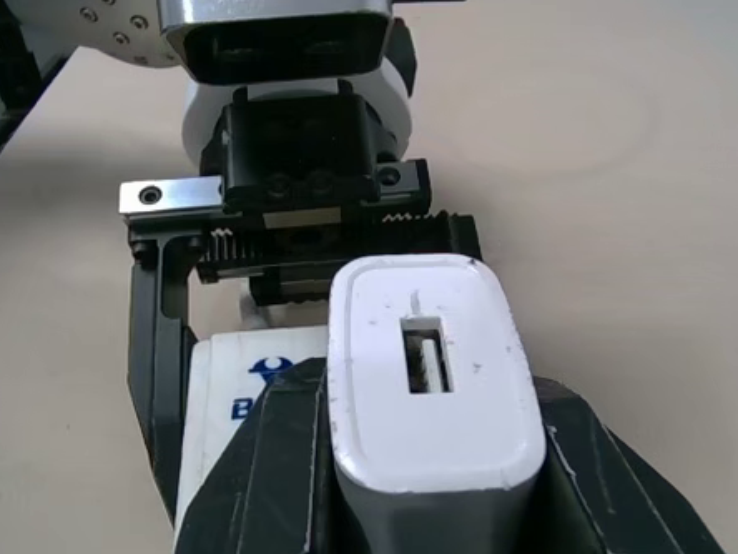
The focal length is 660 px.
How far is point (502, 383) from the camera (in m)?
0.074
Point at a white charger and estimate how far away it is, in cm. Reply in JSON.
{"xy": [428, 388], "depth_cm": 7.6}
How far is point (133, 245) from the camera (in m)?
0.158
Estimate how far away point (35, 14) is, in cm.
23.2
